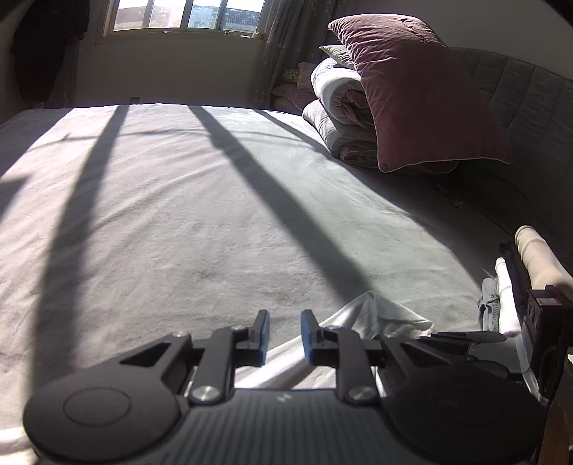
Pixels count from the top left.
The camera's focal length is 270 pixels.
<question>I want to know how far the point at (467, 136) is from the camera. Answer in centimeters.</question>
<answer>52.5 cm</answer>
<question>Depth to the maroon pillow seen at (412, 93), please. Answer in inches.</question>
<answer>21.1 in</answer>
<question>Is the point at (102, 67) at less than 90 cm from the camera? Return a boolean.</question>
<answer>false</answer>
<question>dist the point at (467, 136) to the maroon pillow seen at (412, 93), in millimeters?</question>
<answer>181 mm</answer>
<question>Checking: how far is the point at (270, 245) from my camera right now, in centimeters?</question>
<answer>36.1 cm</answer>
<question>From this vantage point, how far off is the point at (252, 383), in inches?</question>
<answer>8.1 in</answer>
